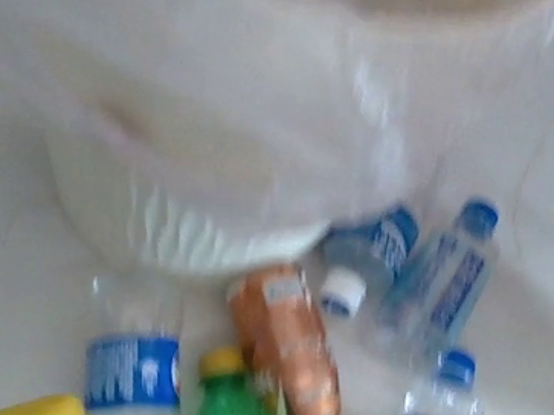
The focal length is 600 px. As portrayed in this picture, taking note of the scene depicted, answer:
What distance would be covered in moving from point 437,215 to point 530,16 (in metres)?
0.337

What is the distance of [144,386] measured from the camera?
34.9 centimetres

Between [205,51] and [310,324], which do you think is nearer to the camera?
[205,51]

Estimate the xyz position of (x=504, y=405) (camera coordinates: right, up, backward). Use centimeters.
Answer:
(18.1, -15.7, -46.6)

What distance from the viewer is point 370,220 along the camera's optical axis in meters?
0.440

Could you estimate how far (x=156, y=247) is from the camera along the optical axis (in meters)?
0.372

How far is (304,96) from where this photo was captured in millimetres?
193

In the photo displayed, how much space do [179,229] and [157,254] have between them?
47 millimetres

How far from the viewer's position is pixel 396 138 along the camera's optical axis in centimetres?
20.6

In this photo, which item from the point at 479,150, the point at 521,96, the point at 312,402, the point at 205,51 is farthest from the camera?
the point at 521,96

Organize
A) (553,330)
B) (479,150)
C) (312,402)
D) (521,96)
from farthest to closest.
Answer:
(521,96) → (479,150) → (553,330) → (312,402)

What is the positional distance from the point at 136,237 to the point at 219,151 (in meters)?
0.157

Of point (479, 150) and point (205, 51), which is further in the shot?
point (479, 150)

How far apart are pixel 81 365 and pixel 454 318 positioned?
0.843 feet

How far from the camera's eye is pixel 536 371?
19.21 inches

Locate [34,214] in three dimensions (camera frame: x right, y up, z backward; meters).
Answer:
(-0.173, -0.005, -0.439)

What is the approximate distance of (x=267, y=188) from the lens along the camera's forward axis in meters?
0.230

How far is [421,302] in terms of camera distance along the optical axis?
0.423 m

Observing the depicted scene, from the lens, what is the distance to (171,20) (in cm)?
17.8

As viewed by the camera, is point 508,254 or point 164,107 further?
point 508,254

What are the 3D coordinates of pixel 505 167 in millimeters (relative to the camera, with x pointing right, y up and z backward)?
(230, 41, -588)

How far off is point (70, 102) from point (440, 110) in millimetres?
142

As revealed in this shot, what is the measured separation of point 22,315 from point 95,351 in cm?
7.6
